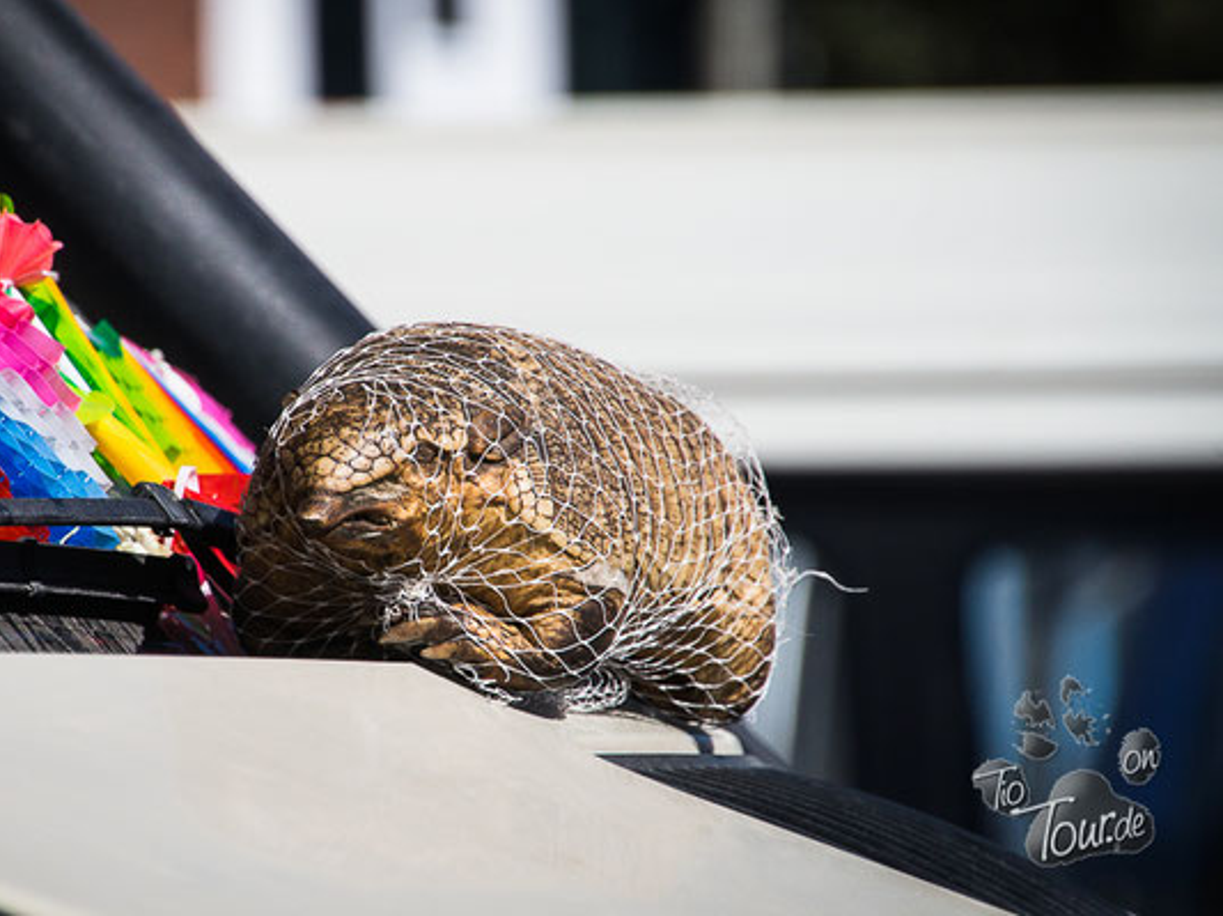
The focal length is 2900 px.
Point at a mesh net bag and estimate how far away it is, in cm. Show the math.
Location: (515, 526)
Endpoints: (258, 471), (785, 586)
Apparent size = √((785 − 258)² + (586 − 471)²) = 539 px
Physical size ≈ 28.3 cm
Distance = focal length × physical size / apparent size = 2900 × 28.3 / 539 = 152.3 cm
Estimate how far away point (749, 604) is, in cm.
174.0
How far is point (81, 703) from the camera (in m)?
1.249
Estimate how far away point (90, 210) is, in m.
1.899
